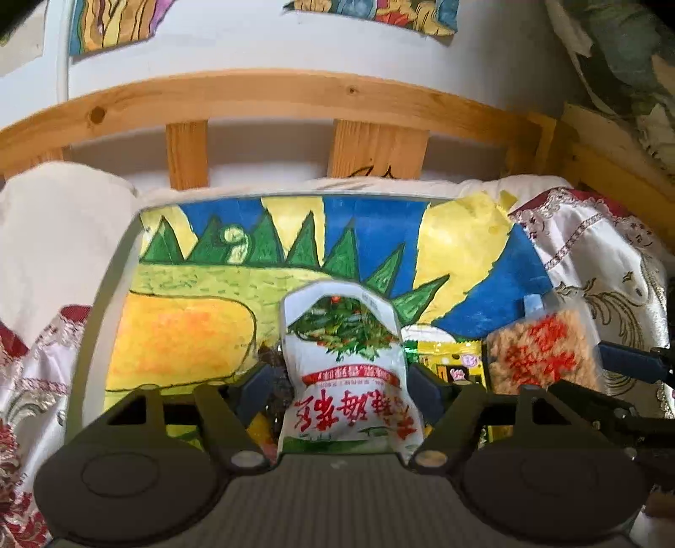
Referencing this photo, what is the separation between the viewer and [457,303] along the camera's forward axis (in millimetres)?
242

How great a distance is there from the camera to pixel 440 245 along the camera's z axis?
0.909 ft

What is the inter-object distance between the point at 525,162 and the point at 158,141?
509 mm

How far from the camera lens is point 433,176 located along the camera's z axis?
1.312 feet

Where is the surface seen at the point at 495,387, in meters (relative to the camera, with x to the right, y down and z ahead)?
(0.102, 0.062, 0.182)

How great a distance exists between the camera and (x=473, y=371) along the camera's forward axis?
0.629ft

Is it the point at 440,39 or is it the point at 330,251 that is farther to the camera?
the point at 440,39

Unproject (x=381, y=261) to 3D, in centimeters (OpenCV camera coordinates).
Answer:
(3.5, -2.6, 26.3)

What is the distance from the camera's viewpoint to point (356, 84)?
0.285m

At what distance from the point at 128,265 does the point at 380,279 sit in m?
0.216

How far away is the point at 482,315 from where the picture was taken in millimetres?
234

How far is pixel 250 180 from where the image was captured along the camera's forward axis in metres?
0.349

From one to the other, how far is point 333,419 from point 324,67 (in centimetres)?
38.8

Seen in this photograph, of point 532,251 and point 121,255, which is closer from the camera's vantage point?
point 121,255

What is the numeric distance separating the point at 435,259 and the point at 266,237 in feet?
0.488

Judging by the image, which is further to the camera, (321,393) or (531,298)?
(531,298)

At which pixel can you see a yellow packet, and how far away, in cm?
[447, 358], 19.9 cm

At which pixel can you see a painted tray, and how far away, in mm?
(122, 293), 210 mm

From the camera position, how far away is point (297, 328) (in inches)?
7.63

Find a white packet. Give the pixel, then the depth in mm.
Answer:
[348,380], 160 mm
